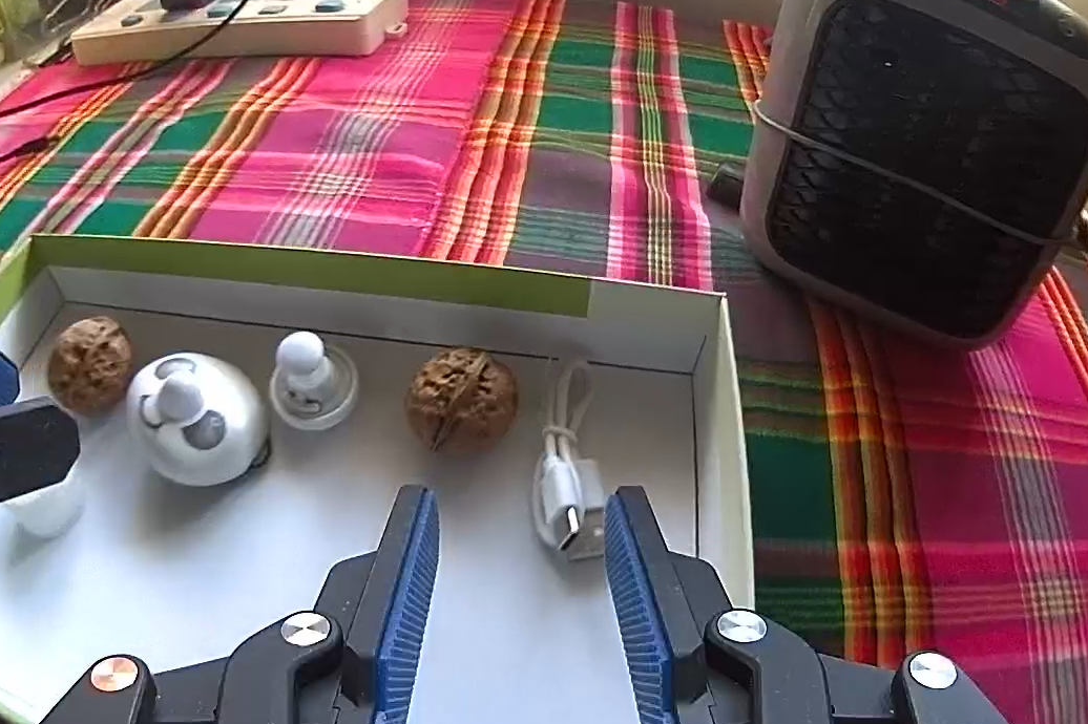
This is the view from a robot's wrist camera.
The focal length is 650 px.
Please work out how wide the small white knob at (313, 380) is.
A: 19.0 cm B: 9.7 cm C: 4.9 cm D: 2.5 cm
D: 2.5 cm
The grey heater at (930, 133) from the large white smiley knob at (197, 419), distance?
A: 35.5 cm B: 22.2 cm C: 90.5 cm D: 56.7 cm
B: 22.2 cm
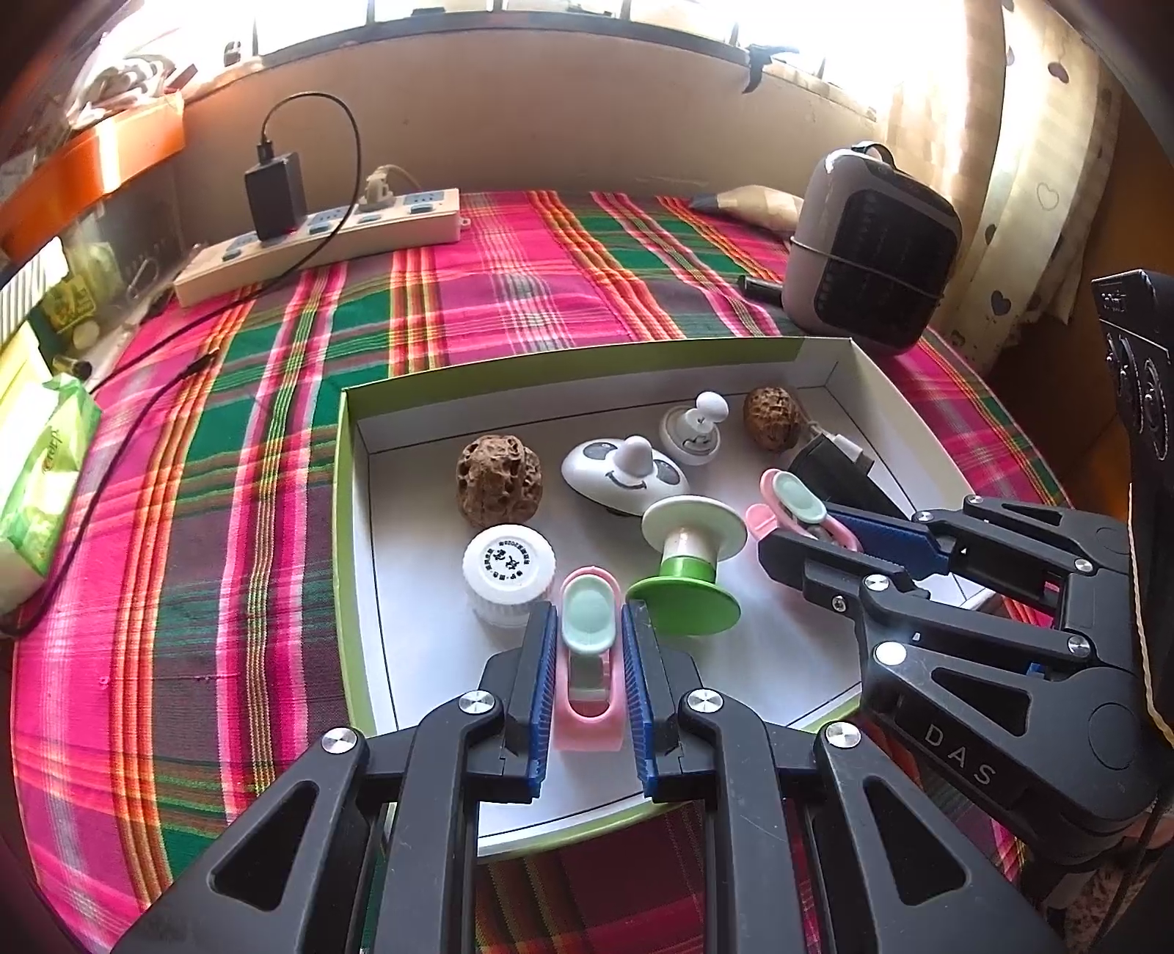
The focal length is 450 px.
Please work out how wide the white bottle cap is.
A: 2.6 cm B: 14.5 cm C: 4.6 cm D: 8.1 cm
A: 2.6 cm
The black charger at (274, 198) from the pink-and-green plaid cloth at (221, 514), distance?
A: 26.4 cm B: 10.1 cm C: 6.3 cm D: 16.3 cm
A: 26.4 cm
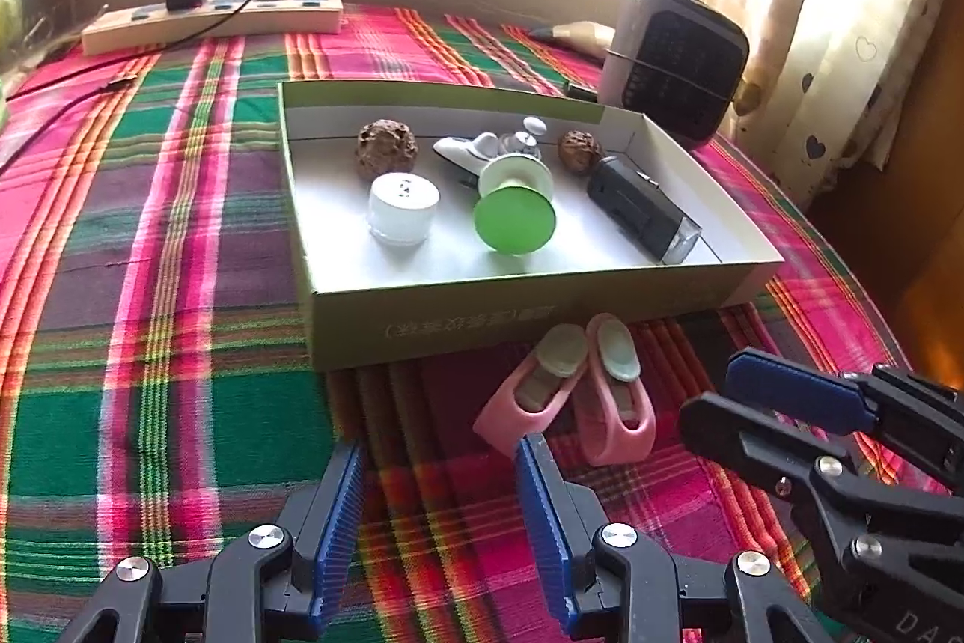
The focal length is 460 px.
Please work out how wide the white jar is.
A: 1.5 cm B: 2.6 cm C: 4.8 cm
B: 2.6 cm
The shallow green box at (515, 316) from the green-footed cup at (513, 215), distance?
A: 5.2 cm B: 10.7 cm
A: 5.2 cm
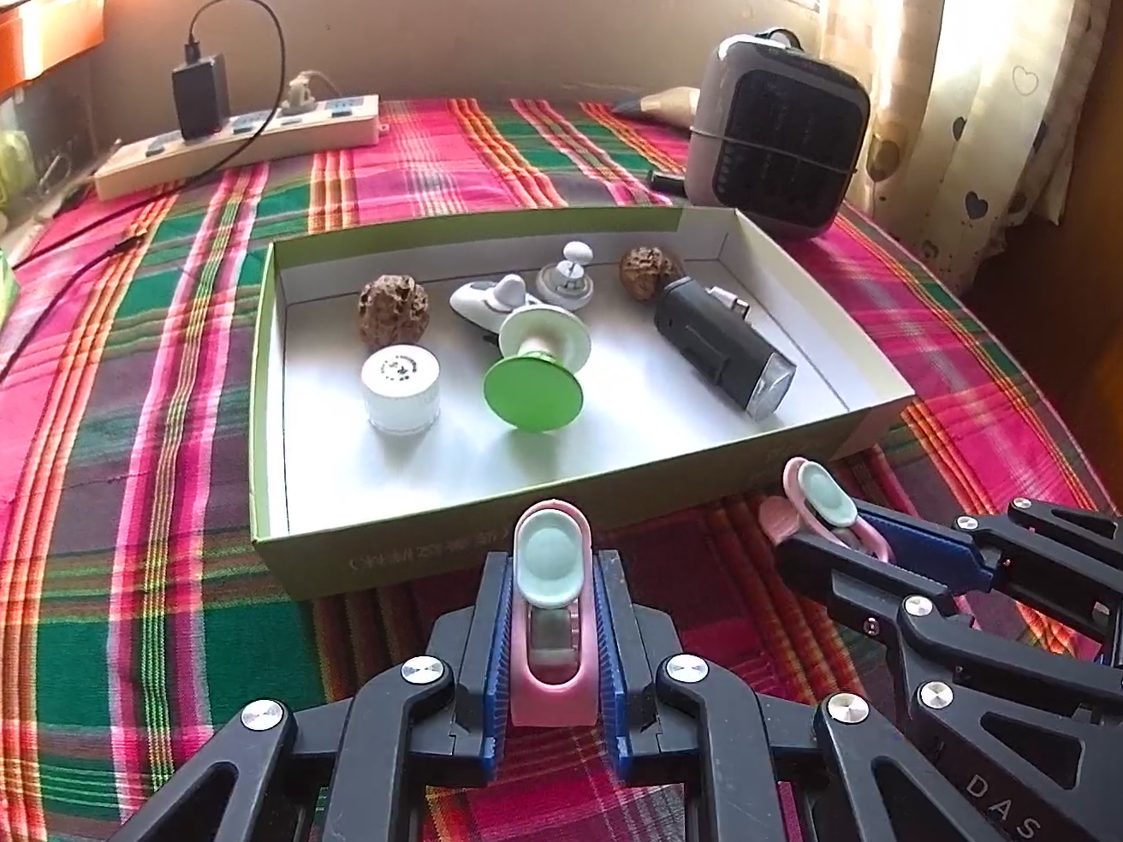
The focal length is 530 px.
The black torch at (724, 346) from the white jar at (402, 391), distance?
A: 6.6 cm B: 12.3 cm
B: 12.3 cm
